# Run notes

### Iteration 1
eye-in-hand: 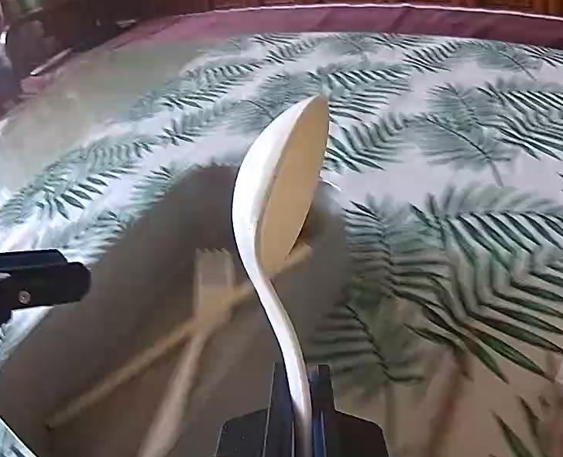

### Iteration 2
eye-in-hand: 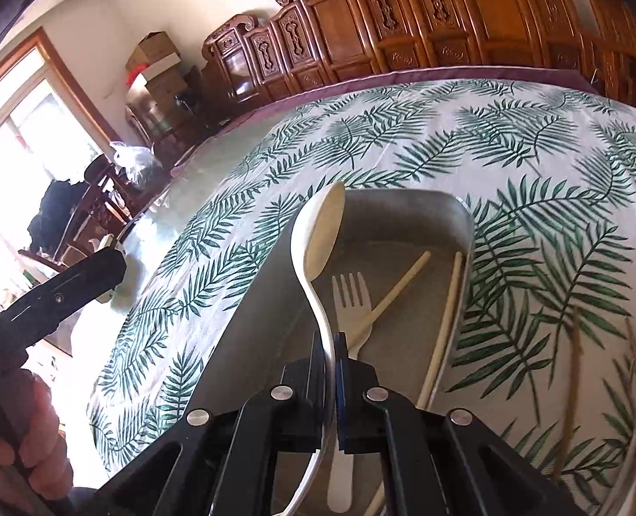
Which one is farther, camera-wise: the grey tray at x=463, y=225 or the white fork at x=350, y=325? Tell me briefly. the white fork
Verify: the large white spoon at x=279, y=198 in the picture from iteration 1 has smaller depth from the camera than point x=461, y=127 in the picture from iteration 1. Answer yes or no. yes
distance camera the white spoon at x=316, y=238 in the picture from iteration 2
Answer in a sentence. The white spoon at x=316, y=238 in the picture from iteration 2 sits about 139 millimetres away.
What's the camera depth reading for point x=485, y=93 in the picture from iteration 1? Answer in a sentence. It's 427 millimetres away.
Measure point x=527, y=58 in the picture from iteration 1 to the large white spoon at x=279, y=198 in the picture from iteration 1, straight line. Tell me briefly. Around 482 millimetres.
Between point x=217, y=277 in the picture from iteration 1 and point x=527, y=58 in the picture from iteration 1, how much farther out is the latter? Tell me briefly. About 197 millimetres further away.
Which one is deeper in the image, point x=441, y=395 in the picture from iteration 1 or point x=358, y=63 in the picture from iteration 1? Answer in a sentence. The farther one is point x=358, y=63 in the picture from iteration 1.
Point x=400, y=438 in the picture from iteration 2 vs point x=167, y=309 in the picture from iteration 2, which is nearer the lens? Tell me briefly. Looks like point x=400, y=438 in the picture from iteration 2.
